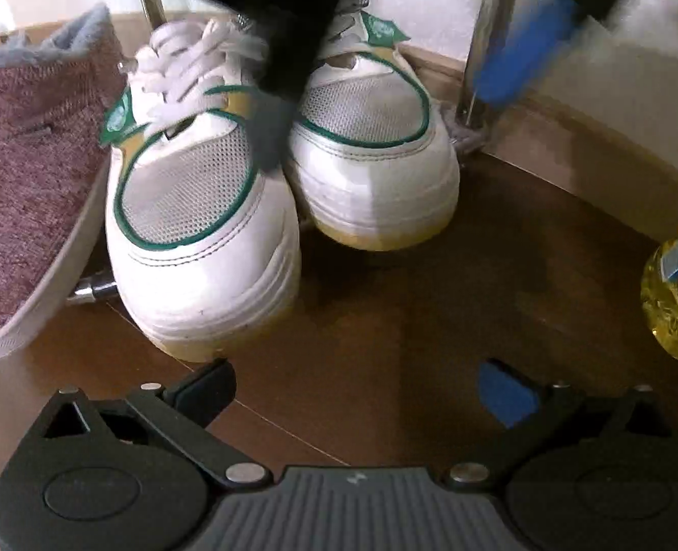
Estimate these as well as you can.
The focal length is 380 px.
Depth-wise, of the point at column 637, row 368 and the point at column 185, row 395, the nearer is the point at column 185, row 395.
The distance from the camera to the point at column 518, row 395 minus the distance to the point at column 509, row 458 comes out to 4.0 cm.
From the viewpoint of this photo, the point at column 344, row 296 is 22.9 cm away.
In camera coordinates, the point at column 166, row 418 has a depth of 7.9 cm.
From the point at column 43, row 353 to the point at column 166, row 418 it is 22.1 cm.
